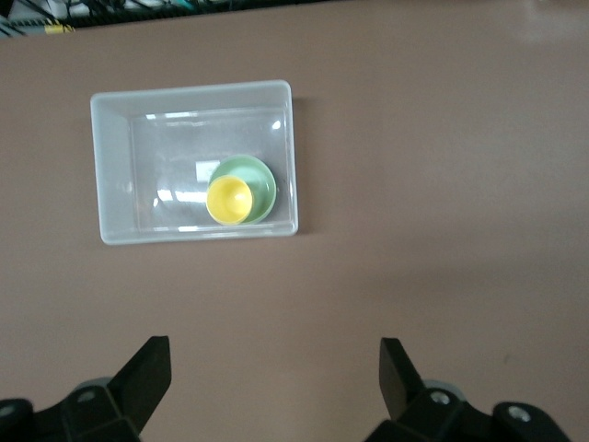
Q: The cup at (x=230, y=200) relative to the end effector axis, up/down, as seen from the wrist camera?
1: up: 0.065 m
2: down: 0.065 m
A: 1
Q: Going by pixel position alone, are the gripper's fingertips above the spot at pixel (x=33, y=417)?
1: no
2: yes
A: 2
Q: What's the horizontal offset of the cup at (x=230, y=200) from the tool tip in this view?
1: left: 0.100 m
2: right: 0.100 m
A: 1
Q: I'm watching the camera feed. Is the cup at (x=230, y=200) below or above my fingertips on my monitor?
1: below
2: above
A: 2
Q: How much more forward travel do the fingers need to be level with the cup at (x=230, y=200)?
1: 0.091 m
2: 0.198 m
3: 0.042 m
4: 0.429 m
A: 4
